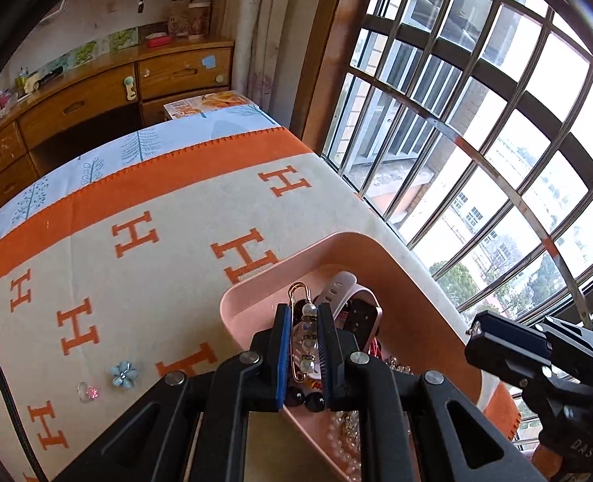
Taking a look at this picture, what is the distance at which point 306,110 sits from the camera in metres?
0.699

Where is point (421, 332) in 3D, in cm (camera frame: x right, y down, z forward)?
(10.1, 7.3, 16.8)

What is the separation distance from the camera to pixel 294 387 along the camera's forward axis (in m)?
0.141

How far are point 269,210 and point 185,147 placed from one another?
0.159 meters

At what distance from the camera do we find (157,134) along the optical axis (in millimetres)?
300

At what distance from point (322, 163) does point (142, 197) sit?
225 millimetres

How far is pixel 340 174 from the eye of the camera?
2.685 feet

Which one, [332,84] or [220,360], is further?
[332,84]

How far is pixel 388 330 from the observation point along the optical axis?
0.598 ft

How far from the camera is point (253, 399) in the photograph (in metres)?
0.062

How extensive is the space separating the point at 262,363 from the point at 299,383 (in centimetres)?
8.6

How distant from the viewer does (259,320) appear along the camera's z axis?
0.173m

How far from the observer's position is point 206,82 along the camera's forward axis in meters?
0.683

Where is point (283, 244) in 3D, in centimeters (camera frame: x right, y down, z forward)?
(-1.2, 0.3, 22.1)

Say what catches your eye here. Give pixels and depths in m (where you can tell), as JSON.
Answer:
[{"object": "pink watch", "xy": [350, 294], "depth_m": 0.126}, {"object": "pink box", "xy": [379, 255], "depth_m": 0.182}, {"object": "pink-stone ring", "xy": [88, 393]}, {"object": "barred window", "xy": [478, 121]}]

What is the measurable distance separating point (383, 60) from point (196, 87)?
0.614 meters

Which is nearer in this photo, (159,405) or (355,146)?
(159,405)

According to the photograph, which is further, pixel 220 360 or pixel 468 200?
pixel 468 200
